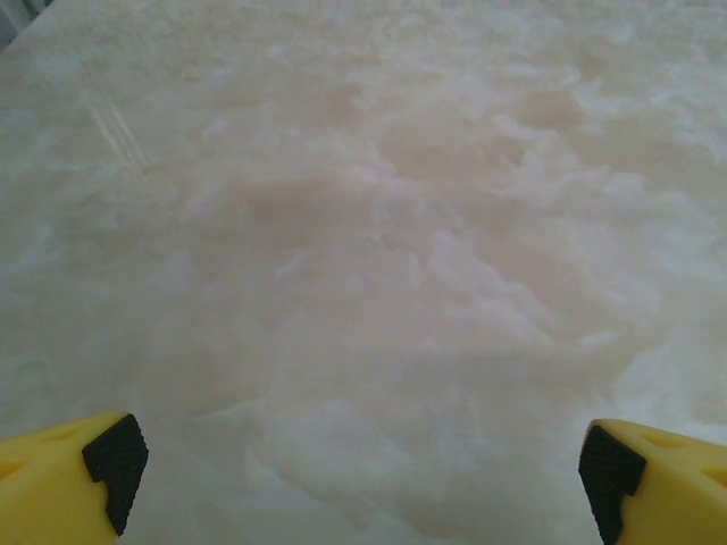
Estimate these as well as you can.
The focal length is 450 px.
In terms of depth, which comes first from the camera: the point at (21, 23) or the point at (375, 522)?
Closer: the point at (375, 522)
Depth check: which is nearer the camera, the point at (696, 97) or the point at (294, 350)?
The point at (294, 350), it seems.
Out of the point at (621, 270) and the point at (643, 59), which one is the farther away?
The point at (643, 59) is deeper.
